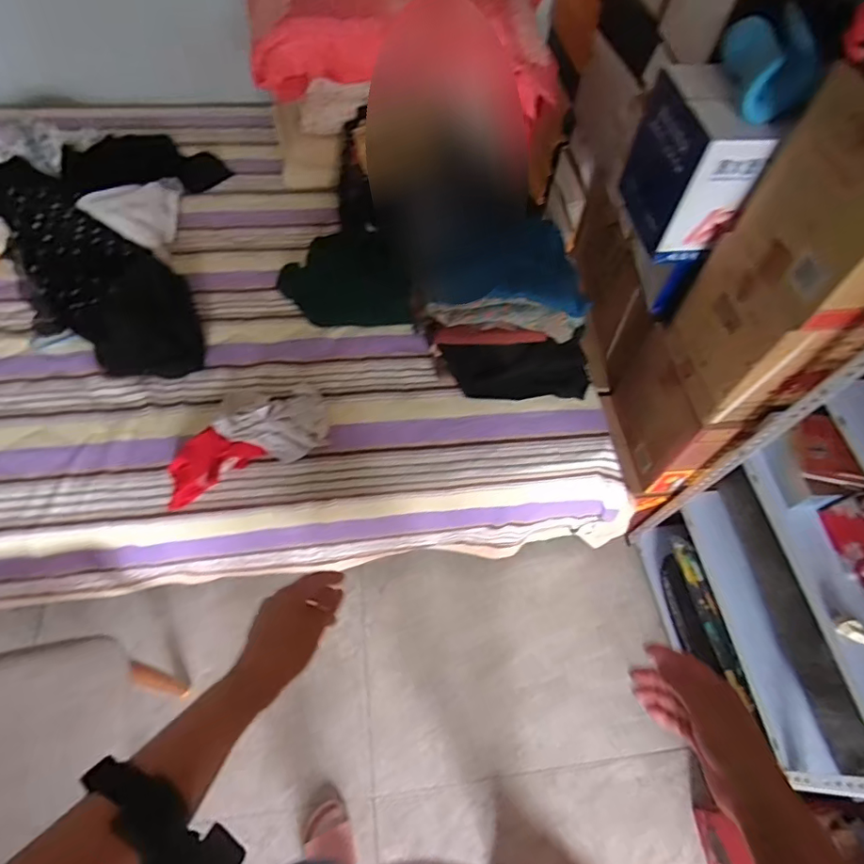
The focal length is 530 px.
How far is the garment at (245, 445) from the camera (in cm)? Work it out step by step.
Opposite edges: (167, 471), (325, 405)
Physical size: about 36.1 cm
Size in pixels = sqrt((325 - 167)^2 + (471 - 405)^2) = 171 px
Distance = focal length * physical size / size in pixels = 530 * 36.1 / 171 = 111.9 cm
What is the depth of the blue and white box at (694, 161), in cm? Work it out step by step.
Opposite edges: (728, 83), (636, 235)
Physical size: about 34.1 cm
Size in pixels = sqrt((728 - 636)^2 + (235 - 83)^2) = 178 px
Distance = focal length * physical size / size in pixels = 530 * 34.1 / 178 = 101.5 cm
